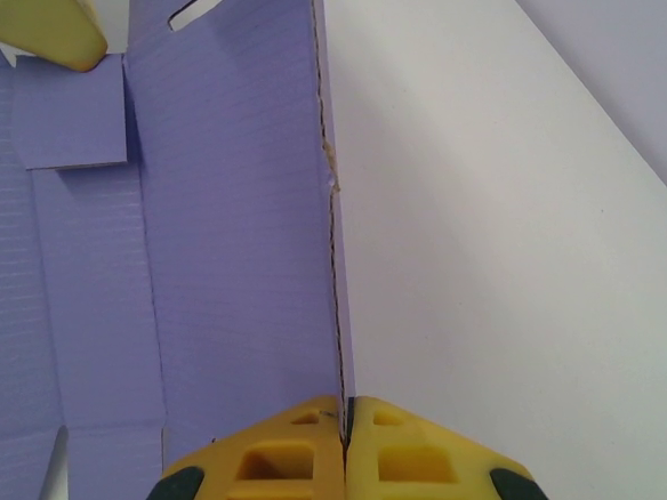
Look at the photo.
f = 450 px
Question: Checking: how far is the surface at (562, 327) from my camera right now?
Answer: About 299 millimeters.

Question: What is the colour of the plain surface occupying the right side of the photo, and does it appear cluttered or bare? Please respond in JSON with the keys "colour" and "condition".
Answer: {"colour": "white", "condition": "bare"}

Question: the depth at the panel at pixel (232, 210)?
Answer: Around 152 millimeters.

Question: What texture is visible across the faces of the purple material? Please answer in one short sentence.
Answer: The purple material shows faint, roughly parallel ridges across its faces.

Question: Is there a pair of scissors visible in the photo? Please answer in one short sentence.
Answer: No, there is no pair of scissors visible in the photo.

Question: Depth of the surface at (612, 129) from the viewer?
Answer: 428 millimeters from the camera.

